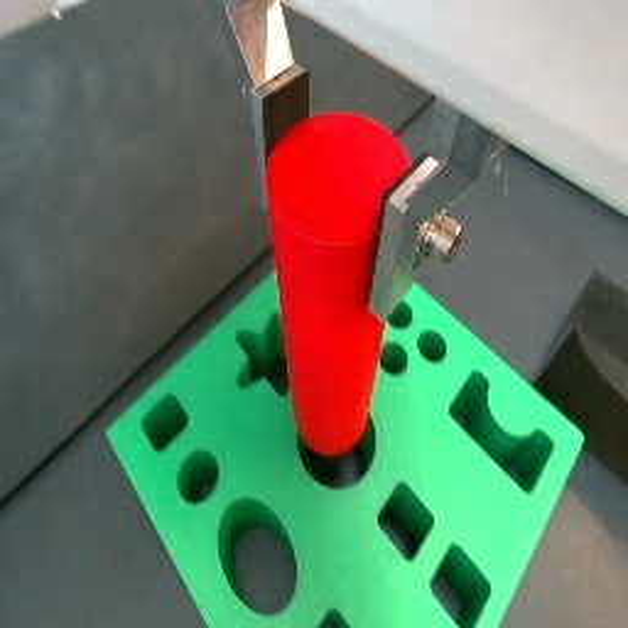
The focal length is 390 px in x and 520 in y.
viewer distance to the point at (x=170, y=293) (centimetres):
34.1
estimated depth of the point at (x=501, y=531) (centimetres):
22.8
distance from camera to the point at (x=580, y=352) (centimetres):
26.7
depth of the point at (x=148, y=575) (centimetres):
26.3
